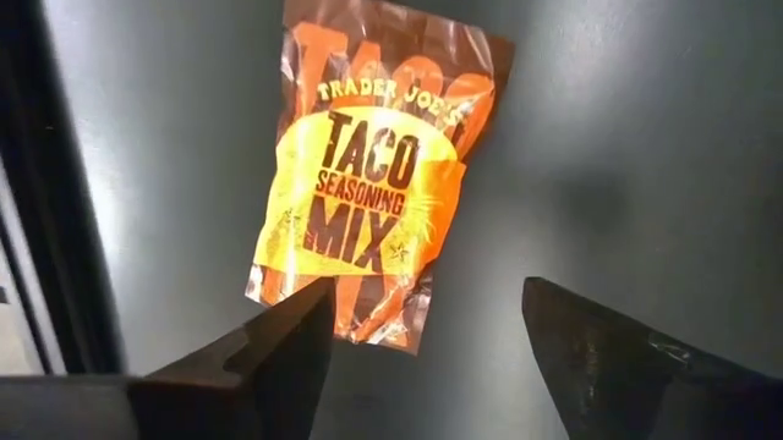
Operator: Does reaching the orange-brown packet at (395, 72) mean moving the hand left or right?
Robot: Confirmed: left.
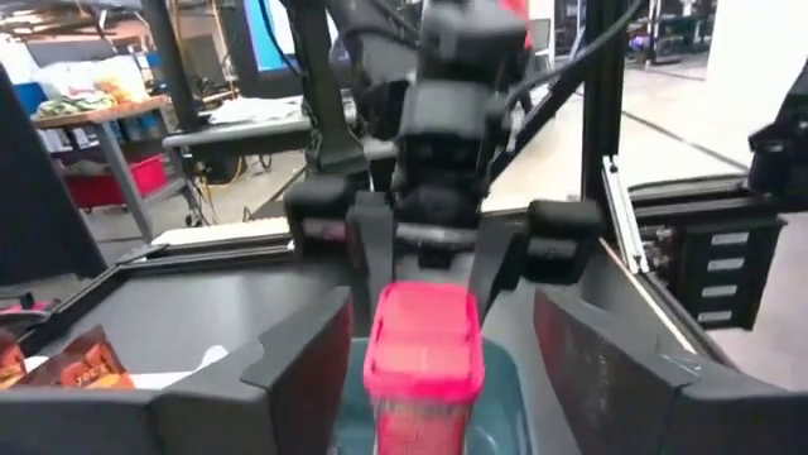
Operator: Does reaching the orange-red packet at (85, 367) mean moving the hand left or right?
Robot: Confirmed: left.
